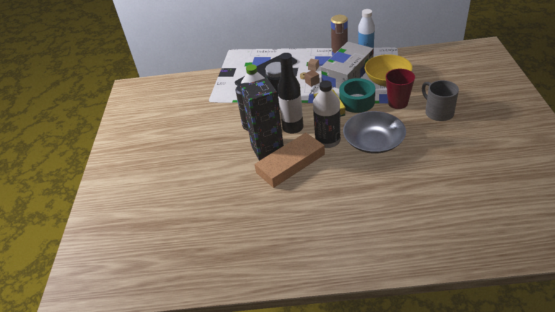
In this picture, how far from the camera is the can located at <339, 32>, in m? Roughly is fine. Digits only. 1.5
So how far away from us is the bottle located at <327, 116> in this picture, in m? Roughly is fine. Digits only. 1.2
How much distance separates the camera from the box located at <346, 64>, in m? Roughly is fine. Digits only. 1.5
Can you tell me whether the point at <300, 142> or the point at <459, 63> is closer to the camera? point at <300, 142>
So how far is the point at <397, 121> from the cup located at <399, 91>, in m? Roughly is fine. Digits only. 0.1
Quick one: depth of the cup located at <399, 91>, in m? Roughly is fine. Digits only. 1.3
